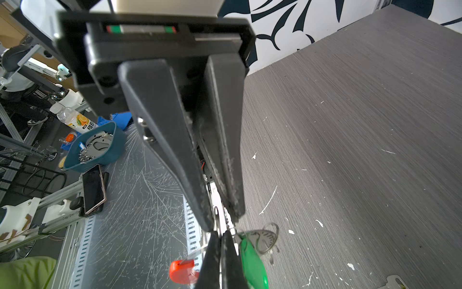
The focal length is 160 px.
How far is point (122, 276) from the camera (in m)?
0.419
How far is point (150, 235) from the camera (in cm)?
44.8
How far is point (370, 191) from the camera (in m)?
0.332
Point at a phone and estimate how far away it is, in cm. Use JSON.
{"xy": [95, 198], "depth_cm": 55.4}
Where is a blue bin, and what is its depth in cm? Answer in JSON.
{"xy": [114, 152], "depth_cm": 62.2}
